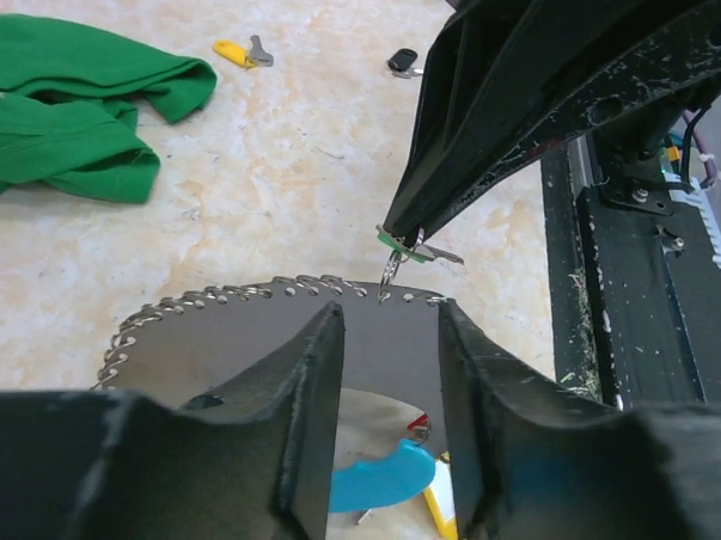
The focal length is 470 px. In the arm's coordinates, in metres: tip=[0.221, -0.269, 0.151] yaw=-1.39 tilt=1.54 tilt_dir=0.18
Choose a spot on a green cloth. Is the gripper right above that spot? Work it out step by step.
Green cloth: at (73, 79)
Going straight down, the gripper lands at: (362, 443)
Gap right in the picture ≈ -0.224 m
Gap up in the picture ≈ 0.227 m
Picture right, in the arm's axes = (cos(yaw), sin(yaw)) = (cos(-1.39), sin(-1.39)) = (0.180, -0.984)
Picture up, in the arm's axes = (-sin(yaw), cos(yaw)) = (0.984, 0.180)
Move = gap right × picture right + gap up × picture up = -0.224 × (0.180, -0.984) + 0.227 × (0.984, 0.180) = (0.183, 0.261) m
Goal = tip + move = (0.221, -0.269) + (0.183, 0.261) = (0.404, -0.008) m
Distance to move = √(0.183² + 0.261²) = 0.319 m
Lined up (within 0.02 m)? 0.319 ≥ 0.02, so no
